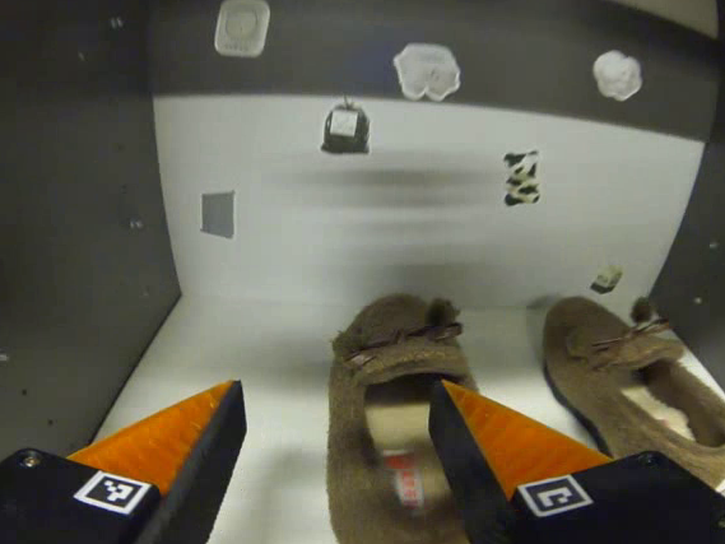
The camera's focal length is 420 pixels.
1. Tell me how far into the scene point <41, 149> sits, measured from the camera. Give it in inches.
That's 6 in.
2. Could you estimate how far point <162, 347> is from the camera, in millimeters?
289 mm from the camera.
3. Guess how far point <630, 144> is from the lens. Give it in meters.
Close to 0.28 m.
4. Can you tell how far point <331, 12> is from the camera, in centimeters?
I'd say 22 cm.
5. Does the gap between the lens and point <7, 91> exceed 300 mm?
No.
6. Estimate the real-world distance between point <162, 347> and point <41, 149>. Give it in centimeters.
~20 cm
